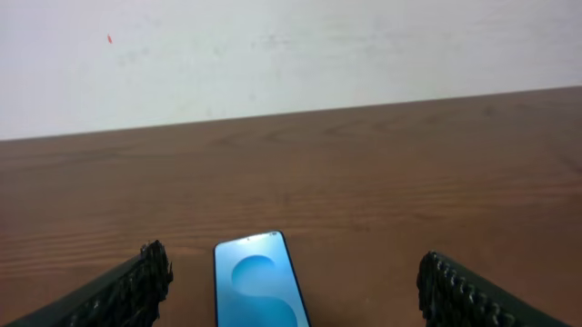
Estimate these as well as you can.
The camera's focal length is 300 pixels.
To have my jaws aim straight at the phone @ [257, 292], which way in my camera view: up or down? Down
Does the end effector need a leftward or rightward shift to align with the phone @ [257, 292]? Left
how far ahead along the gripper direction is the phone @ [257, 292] 11.3 cm
